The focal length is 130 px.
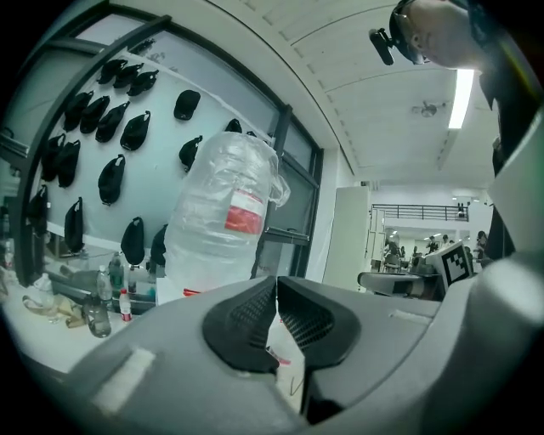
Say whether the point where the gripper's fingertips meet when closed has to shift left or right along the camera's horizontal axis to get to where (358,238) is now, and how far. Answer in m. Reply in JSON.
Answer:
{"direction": "right", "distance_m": 0.976}

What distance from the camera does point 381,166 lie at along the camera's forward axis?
2.264 meters

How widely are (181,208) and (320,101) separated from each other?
189.6 cm

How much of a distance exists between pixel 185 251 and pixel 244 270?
0.521ft

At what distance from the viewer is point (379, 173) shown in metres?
2.282

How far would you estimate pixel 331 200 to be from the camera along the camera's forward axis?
1.678m

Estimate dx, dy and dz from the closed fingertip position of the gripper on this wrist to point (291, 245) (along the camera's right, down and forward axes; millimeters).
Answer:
(227, 366, 1599)

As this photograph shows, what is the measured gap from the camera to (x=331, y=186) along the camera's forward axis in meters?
1.740

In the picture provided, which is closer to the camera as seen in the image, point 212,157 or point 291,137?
point 212,157

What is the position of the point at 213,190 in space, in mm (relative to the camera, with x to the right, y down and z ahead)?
(-134, -53, 269)

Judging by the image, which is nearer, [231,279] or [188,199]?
[188,199]

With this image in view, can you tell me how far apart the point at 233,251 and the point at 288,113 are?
1.649 metres

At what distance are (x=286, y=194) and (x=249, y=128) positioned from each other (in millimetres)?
940

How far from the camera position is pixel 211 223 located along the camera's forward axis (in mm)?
261

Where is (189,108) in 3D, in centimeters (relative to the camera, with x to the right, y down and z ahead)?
(-57.0, -72.3, 63.1)

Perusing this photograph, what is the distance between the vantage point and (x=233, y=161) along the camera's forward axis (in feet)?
0.955

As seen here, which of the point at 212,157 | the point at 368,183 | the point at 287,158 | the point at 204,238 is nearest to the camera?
the point at 204,238

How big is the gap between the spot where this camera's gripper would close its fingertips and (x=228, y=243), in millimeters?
207

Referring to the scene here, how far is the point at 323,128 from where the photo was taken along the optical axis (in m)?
1.554

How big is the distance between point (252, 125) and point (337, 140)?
144.3 cm

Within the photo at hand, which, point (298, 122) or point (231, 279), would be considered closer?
point (231, 279)

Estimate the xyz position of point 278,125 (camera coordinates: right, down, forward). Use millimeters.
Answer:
(51, -1007, 1281)

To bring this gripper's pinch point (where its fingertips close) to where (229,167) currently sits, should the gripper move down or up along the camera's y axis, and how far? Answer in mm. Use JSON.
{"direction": "up", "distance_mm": 164}

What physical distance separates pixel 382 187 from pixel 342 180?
23.636 ft

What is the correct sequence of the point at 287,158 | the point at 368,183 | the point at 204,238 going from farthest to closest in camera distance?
the point at 368,183 → the point at 287,158 → the point at 204,238

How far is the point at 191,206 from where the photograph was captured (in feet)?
0.838

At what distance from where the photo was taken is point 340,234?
4.873ft
